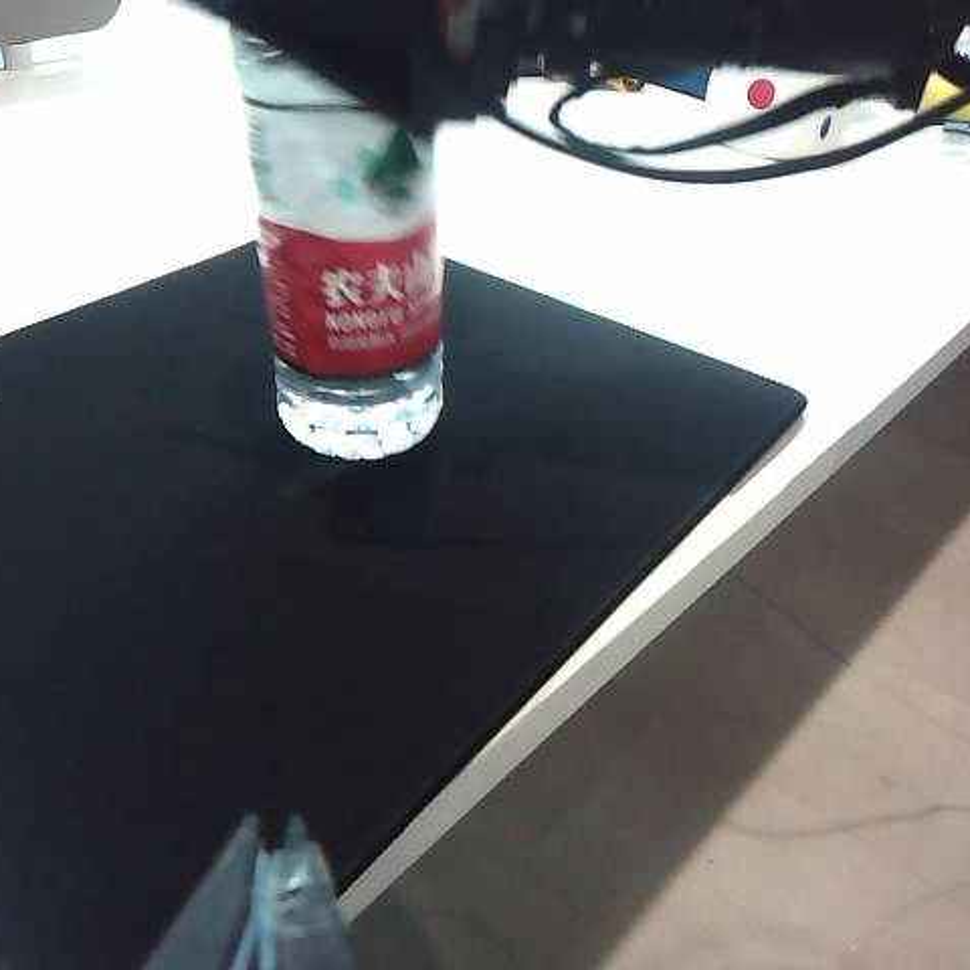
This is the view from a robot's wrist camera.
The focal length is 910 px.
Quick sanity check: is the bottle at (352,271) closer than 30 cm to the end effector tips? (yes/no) yes
